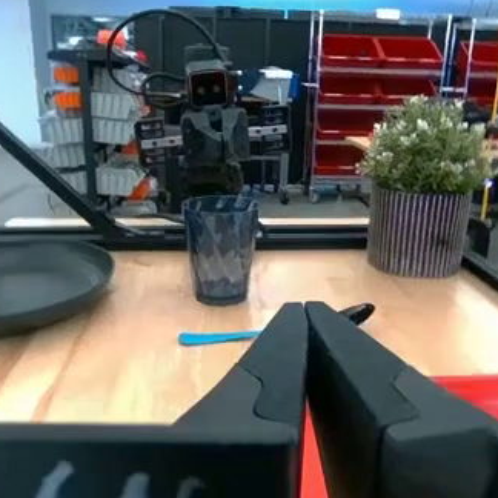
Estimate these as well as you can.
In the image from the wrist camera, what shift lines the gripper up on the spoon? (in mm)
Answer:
Left: 36 mm, down: 217 mm
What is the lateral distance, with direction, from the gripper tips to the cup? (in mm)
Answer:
Left: 50 mm
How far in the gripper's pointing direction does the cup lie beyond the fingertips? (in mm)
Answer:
414 mm
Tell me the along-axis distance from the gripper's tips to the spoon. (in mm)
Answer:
340 mm
